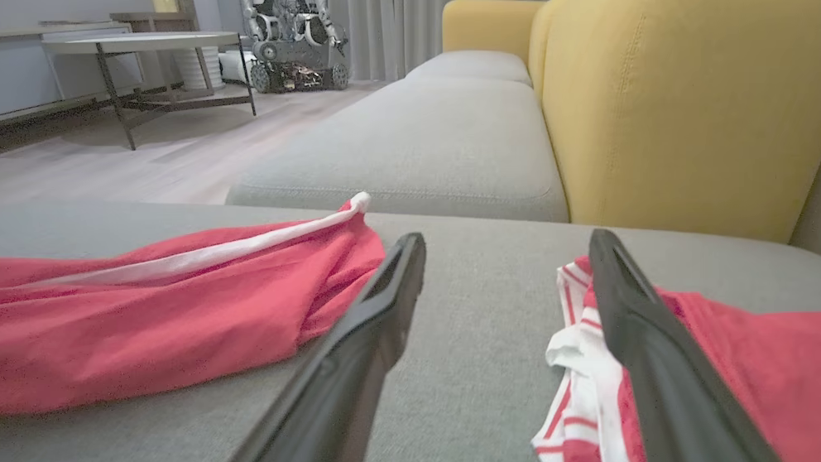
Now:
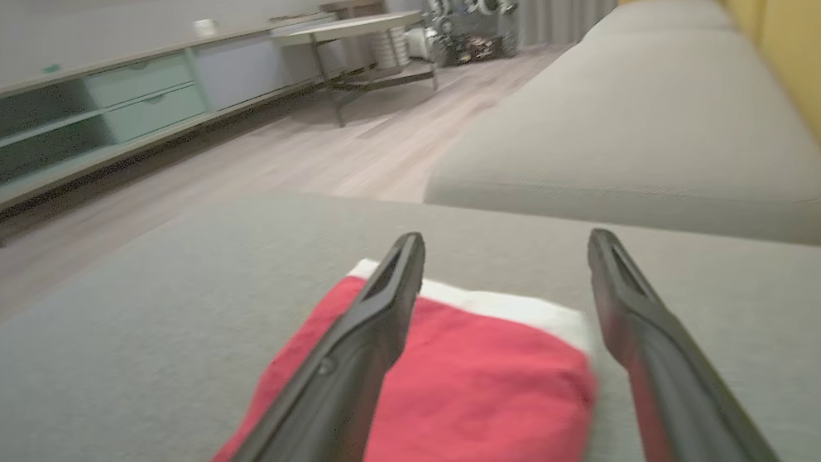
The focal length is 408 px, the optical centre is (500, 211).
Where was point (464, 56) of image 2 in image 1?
[289, 84]
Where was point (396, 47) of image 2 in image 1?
[207, 68]
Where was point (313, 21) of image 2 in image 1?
[100, 30]
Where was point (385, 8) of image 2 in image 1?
[195, 26]
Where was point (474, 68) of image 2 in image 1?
[300, 96]
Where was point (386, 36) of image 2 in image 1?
[195, 54]
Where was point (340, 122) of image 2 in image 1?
[130, 145]
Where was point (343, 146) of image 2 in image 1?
[133, 170]
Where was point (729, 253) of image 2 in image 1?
[455, 221]
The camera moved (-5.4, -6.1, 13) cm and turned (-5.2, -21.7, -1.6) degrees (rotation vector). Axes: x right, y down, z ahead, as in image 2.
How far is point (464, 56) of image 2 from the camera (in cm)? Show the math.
Same point in image 1: (289, 84)
Lens distortion: small
Without the rotation = (289, 84) rotated by (5.2, 21.7, 1.6) degrees = (460, 55)
Disparity in x = 460 − 464 = -4 px, too small to triangulate
Depth by eye ≈ 317.6 cm
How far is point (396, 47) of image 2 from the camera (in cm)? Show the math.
Same point in image 1: (207, 68)
Lens distortion: small
Without the rotation = (207, 68) rotated by (5.2, 21.7, 1.6) degrees = (397, 47)
Disparity in x = 397 − 396 = 1 px, too small to triangulate
Depth by eye ≈ 323.1 cm
